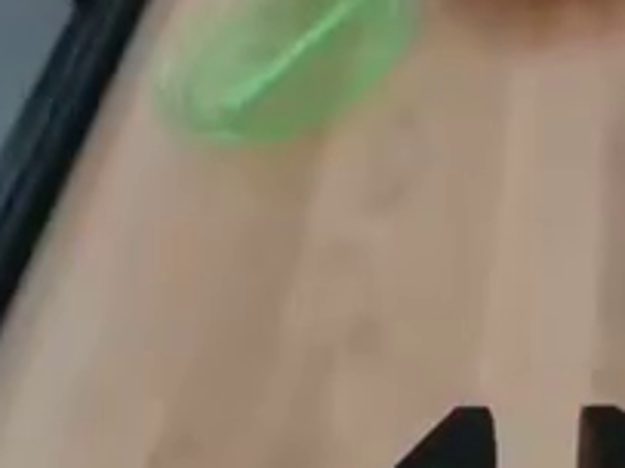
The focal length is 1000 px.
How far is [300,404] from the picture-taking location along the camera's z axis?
42.1 centimetres

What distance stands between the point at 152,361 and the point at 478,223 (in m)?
0.163

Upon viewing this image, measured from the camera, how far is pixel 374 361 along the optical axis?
1.373 feet

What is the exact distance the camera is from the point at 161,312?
1.605 ft

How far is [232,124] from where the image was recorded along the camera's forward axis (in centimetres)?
55.7

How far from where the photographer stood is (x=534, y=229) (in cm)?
42.7

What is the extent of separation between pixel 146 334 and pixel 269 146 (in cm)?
11.9

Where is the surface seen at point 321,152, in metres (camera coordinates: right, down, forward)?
(0.007, -0.041, 0.514)

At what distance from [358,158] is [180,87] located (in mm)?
146

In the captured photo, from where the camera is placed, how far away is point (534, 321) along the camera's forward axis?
39.7 centimetres

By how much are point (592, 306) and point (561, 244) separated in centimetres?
3.6

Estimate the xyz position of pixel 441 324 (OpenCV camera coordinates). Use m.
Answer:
(0.055, 0.038, 0.415)

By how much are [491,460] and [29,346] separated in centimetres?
45.0

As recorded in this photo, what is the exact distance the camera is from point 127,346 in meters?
0.484

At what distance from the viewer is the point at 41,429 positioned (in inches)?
18.64

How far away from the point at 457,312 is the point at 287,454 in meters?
0.091

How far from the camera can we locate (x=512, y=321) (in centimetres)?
40.1

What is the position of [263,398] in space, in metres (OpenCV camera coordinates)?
(-0.020, 0.071, 0.430)
